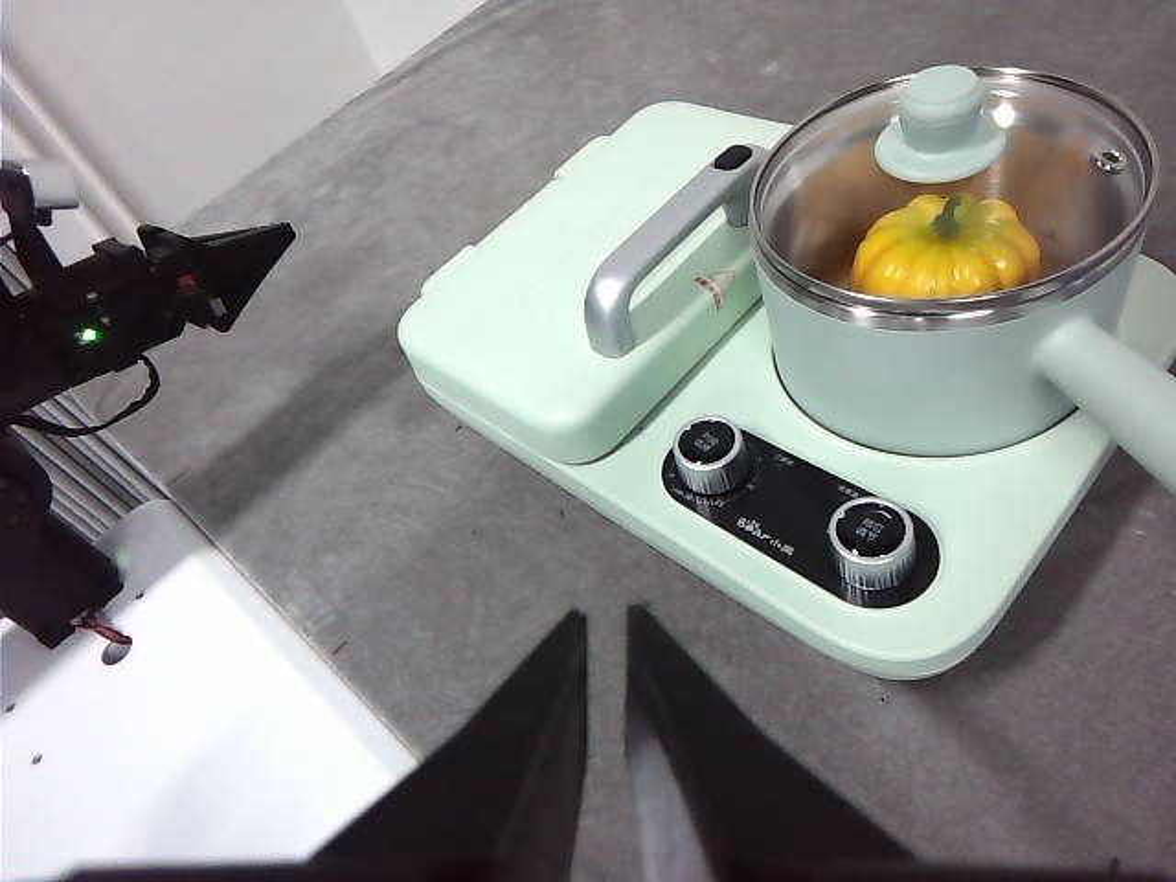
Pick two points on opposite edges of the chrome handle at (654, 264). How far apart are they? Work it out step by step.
Actual span ≈ 13.2 cm
Endpoints: (588, 337), (759, 150)
Apparent span = sqrt((759 - 588)^2 + (337 - 150)^2) = 253 px
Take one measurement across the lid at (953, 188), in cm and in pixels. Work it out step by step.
Actual span ≈ 9.8 cm
Endpoints: (953, 67), (953, 322)
Apparent span = 322 - 67 = 255 px
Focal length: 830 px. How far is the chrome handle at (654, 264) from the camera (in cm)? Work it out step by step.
Distance from the camera = focal length * actual span / apparent span = 830 * 13.2 / 253 = 43.3 cm
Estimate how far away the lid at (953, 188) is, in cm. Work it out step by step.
Distance from the camera = focal length * actual span / apparent span = 830 * 9.8 / 255 = 31.9 cm
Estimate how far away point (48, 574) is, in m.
0.489
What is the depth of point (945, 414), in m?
0.345
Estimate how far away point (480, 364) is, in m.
0.444
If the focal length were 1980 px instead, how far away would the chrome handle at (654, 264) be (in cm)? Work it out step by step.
Distance from the camera = focal length * actual span / apparent span = 1980 * 13.2 / 253 = 103.3 cm
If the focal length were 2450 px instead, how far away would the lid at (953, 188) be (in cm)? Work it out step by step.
Distance from the camera = focal length * actual span / apparent span = 2450 * 9.8 / 255 = 94.2 cm
